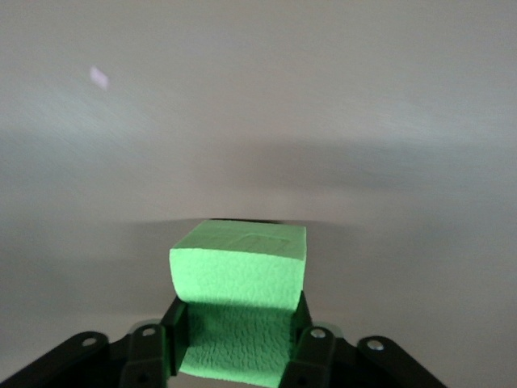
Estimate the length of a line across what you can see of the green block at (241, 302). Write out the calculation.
Real span ≈ 5.1 cm
Edges: (179, 297), (296, 307)
Span in the image = sqrt((296 - 179)^2 + (307 - 297)^2) = 117 px
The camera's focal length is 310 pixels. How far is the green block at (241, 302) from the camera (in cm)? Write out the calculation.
Distance from the camera = focal length * real span / span in the image = 310 * 5.1 / 117 = 13.5 cm
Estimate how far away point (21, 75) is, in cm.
17.7
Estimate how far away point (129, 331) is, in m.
0.21
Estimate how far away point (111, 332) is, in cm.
20.7
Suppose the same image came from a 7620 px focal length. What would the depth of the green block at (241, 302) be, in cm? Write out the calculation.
Distance from the camera = focal length * real span / span in the image = 7620 * 5.1 / 117 = 332.2 cm
